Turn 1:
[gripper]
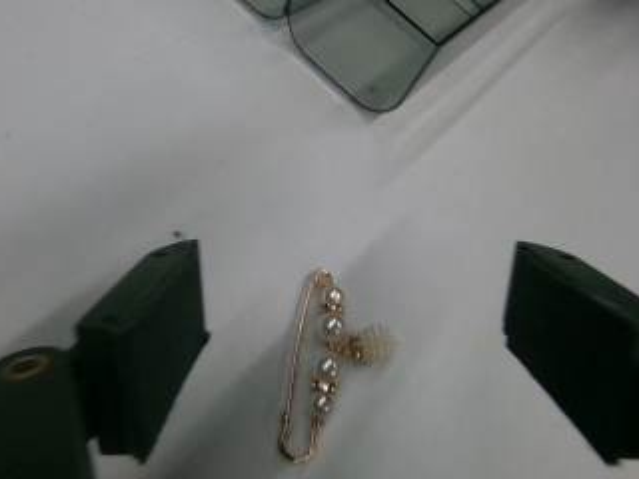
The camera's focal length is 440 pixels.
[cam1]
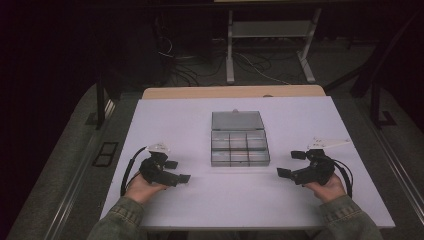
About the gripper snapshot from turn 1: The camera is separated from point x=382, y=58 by 7.9 inches.
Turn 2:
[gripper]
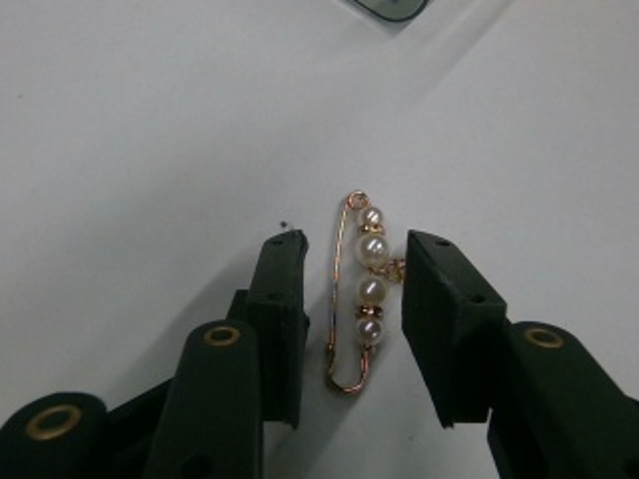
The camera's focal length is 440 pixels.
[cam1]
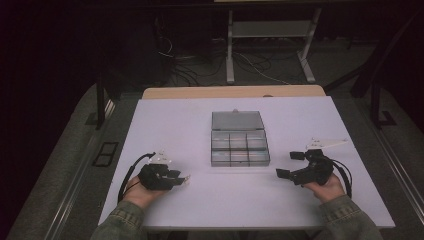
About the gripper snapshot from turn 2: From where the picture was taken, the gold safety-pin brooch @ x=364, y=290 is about 4.7 inches away.
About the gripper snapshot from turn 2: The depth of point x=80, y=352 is 4.3 inches.
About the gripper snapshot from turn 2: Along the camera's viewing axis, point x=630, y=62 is 6.9 inches out.
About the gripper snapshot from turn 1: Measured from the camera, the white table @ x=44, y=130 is 5.5 inches away.
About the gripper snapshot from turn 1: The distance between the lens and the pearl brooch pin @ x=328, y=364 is 5.2 inches.
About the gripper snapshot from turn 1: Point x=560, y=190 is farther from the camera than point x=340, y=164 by 1.3 inches.
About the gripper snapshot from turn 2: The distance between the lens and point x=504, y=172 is 5.8 inches.
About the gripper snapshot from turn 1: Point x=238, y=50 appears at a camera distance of 7.0 inches.
